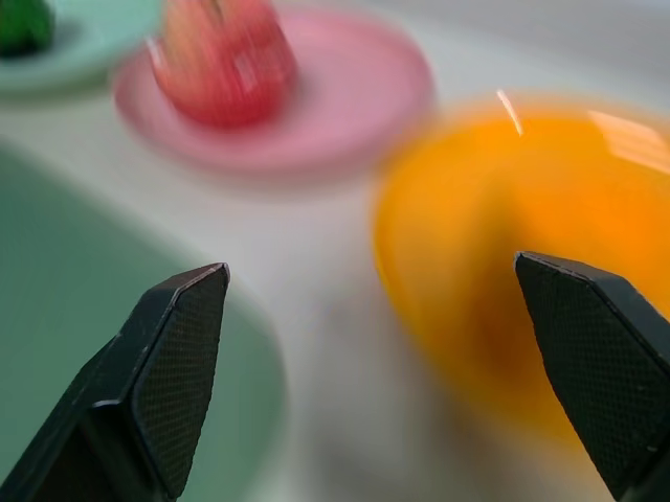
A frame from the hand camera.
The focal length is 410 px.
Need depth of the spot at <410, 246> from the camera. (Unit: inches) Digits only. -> 7.3
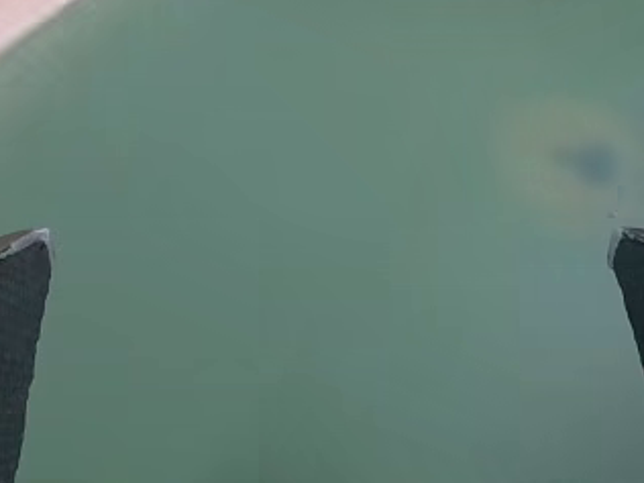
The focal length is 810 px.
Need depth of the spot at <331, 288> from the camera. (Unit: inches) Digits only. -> 7.0
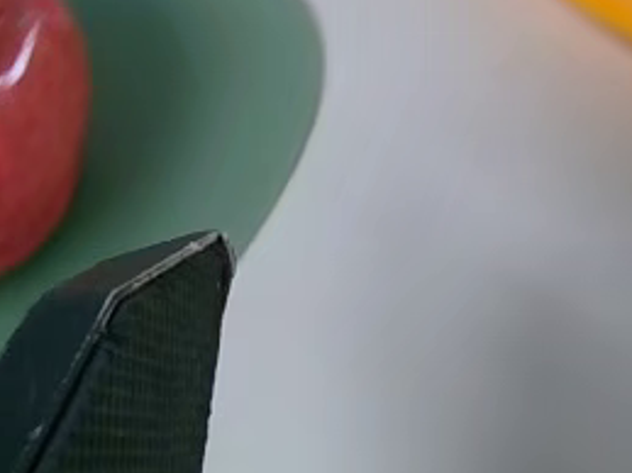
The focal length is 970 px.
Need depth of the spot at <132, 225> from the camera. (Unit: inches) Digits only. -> 8.1
